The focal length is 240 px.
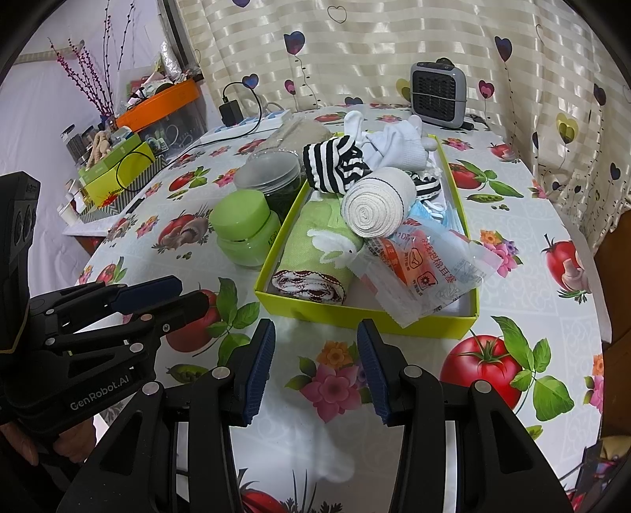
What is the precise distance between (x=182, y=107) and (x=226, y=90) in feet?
0.512

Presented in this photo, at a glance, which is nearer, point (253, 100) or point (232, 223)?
point (232, 223)

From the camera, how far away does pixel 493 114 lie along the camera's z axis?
0.398 metres

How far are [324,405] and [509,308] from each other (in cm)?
15.9

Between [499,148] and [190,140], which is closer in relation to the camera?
[499,148]

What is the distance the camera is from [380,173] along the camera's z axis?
168 millimetres

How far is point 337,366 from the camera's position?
0.504 feet

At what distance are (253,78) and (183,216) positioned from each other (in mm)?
473

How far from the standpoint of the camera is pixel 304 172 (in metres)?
0.259

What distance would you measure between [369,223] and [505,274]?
135mm

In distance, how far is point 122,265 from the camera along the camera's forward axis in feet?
0.957

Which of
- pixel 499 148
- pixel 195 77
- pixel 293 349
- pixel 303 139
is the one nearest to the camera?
pixel 293 349

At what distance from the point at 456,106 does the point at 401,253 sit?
1.304 feet

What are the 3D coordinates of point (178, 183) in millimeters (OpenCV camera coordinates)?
(-277, -166, 422)

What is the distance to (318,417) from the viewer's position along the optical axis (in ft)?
0.436

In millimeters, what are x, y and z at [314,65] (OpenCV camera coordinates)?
(3, -489, 447)

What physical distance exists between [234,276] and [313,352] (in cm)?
11.1

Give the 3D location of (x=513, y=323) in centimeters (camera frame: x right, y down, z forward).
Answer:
(15.4, 4.5, 13.6)

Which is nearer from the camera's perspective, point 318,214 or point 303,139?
point 318,214

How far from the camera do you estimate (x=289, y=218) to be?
0.210 m

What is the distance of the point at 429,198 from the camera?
20.8 centimetres

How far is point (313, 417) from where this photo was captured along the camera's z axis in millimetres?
133

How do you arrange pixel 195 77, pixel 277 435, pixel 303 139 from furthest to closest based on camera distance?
pixel 195 77, pixel 303 139, pixel 277 435
